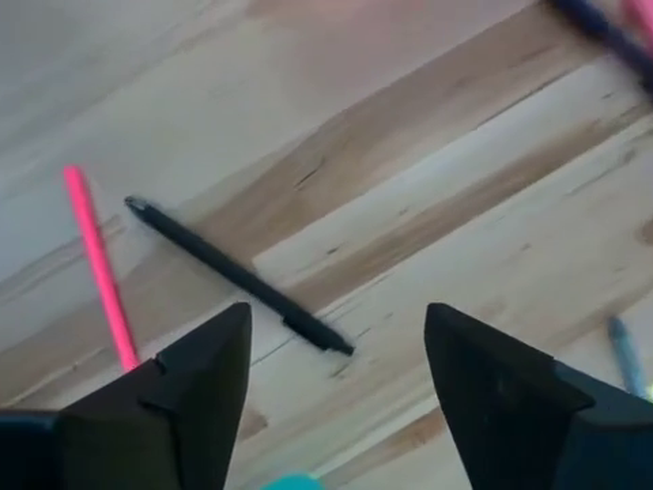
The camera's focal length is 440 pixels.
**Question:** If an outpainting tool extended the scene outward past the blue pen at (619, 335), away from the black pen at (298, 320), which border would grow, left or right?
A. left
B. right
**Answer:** B. right

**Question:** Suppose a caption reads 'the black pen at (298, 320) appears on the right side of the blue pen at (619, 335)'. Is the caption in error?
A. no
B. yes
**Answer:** B. yes

